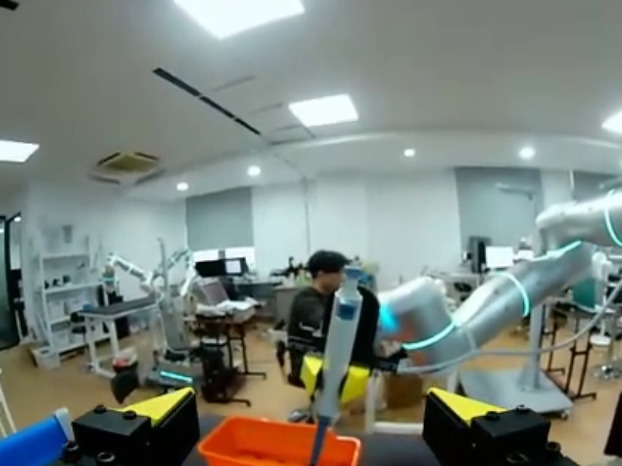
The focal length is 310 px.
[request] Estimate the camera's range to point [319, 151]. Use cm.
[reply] 421.7 cm
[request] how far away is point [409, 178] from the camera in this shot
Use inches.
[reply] 203.9 in
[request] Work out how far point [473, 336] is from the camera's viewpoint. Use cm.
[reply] 44.9 cm
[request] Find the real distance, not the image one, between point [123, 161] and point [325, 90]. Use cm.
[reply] 279.5 cm
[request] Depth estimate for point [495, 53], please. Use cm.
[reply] 184.5 cm
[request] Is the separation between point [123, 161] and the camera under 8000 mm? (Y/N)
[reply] Y
